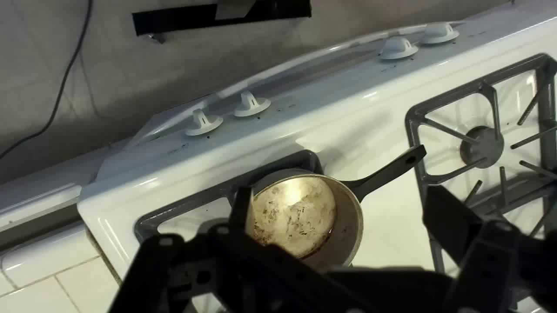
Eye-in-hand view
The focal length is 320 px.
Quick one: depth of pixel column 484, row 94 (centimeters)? Estimated at 46.7 centimeters.
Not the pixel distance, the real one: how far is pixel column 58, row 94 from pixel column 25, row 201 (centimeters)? Around 70.8 centimeters, point to point.
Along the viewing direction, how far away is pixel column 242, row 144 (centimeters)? Depth: 40.8 centimeters.
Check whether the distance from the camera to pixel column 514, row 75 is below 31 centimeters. nope
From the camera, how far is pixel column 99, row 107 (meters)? The camera is 1.023 meters from pixel column 99, row 107.
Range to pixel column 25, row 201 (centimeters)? Depth: 43.1 centimeters.
